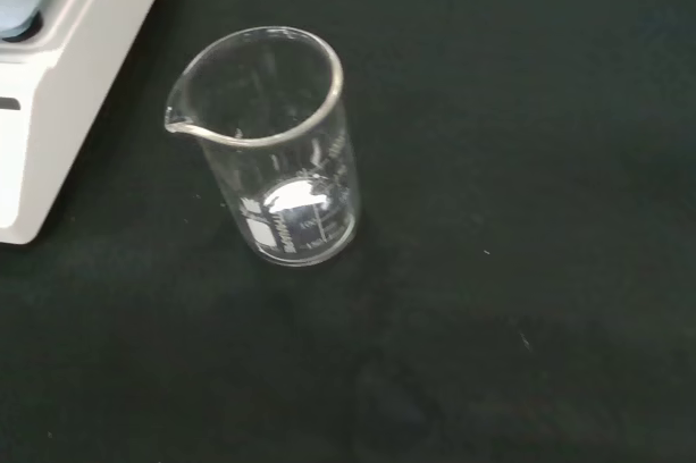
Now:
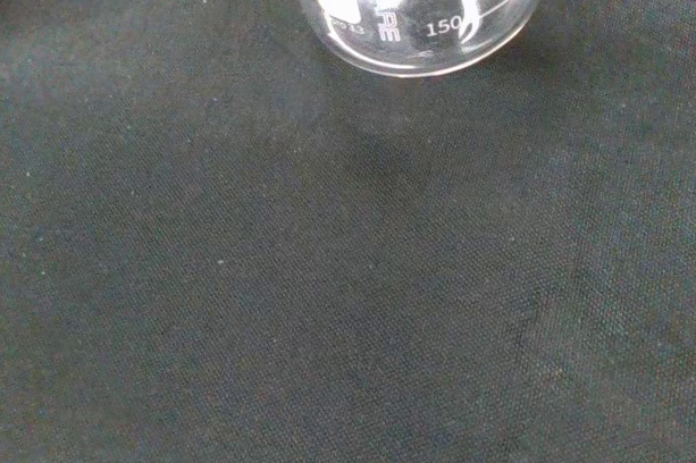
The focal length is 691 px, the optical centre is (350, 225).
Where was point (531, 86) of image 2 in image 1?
[354, 262]
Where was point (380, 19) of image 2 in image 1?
[281, 238]
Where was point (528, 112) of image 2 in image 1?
[352, 274]
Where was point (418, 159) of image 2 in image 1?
[302, 299]
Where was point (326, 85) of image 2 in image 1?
[255, 263]
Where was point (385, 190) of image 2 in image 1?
[287, 315]
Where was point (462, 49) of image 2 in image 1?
[320, 246]
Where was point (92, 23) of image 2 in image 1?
[123, 232]
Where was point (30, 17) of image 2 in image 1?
[84, 229]
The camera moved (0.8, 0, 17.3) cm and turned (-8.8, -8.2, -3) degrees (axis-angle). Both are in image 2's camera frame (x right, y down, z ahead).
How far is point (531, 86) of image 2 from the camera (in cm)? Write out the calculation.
Match in image 1: (354, 262)
Lens distortion: small
With the camera's turn undone = (354, 262) rotated by (8.8, 8.2, 3) degrees = (455, 158)
Disparity in x = 455 - 531 = -76 px
Pixels from centre = 455 - 350 = 105 px
Depth = (focal length * move right - pixels from centre * move ahead) / disparity = (691 * 0.8 - 105 * 17.3) / (-76) = (552.8 - 1816.5) / (-76) = -1263.7 / (-76) = 16.6 cm
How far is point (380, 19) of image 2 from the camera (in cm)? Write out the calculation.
Match in image 1: (281, 238)
Lens distortion: small
With the camera's turn undone = (281, 238) rotated by (8.8, 8.2, 3) degrees = (382, 130)
Disparity in y = 130 - 19 = 111 px
Pixels from centre = 130 - 225 = -95 px
Depth = (focal length * move down - pixels from centre * move ahead) / disparity = (691 * 0 - (-95) * 17.3) / 111 = (0 - (-1643.5)) / 111 = 1643.5 / 111 = 14.8 cm
